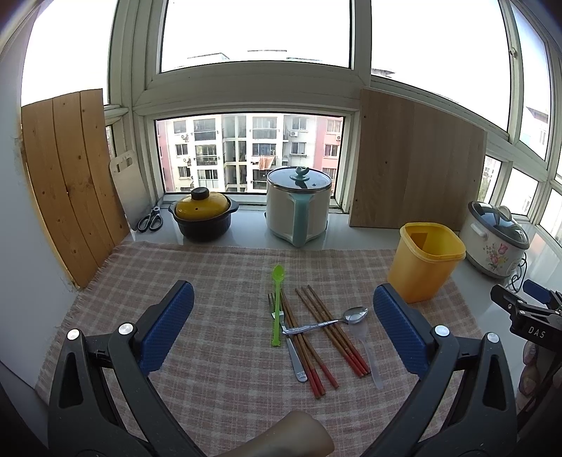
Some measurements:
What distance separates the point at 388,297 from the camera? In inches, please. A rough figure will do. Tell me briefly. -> Maybe 4in.
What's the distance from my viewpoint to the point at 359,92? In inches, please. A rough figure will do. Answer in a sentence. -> The camera is 20in from the point at 359,92.
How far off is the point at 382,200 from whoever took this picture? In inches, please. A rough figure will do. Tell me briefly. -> Somewhere near 24in.
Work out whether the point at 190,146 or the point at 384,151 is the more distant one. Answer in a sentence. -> The point at 190,146 is more distant.
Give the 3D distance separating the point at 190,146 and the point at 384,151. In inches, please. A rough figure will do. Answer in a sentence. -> My estimate is 24in.
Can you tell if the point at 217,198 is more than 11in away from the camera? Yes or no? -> yes
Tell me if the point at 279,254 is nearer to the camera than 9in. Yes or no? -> no
